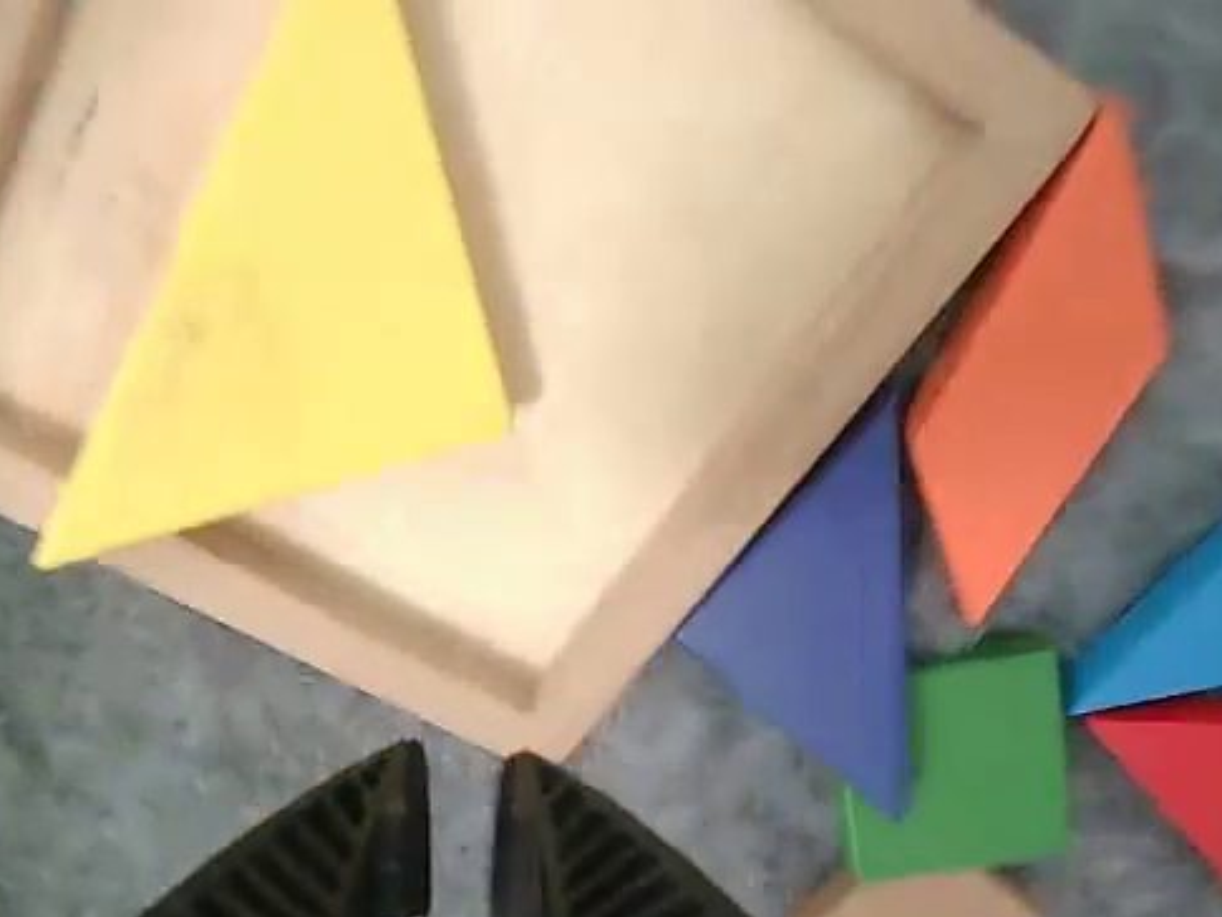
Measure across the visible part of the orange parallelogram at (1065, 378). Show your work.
Real size ~ 2.6 cm
Edges: (965, 310), (1123, 418)
Apparent size = sqrt((1123 - 965)**2 + (418 - 310)**2) = 191 px
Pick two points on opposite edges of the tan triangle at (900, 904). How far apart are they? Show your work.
Real size ~ 4.1 cm
Edges: (795, 912), (1034, 896)
Apparent size = sqrt((1034 - 795)**2 + (912 - 896)**2) = 240 px
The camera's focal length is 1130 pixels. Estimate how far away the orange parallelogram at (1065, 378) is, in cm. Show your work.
Depth = focal length * real size / apparent size = 1130 * 2.6 / 191 = 15.4 cm
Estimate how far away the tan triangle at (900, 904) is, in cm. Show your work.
Depth = focal length * real size / apparent size = 1130 * 4.1 / 240 = 19.3 cm
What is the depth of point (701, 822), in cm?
20.1
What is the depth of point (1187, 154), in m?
0.144
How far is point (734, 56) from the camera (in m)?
0.138
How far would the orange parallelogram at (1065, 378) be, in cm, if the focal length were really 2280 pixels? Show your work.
Depth = focal length * real size / apparent size = 2280 * 2.6 / 191 = 31.0 cm
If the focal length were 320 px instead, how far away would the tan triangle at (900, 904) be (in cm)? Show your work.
Depth = focal length * real size / apparent size = 320 * 4.1 / 240 = 5.5 cm
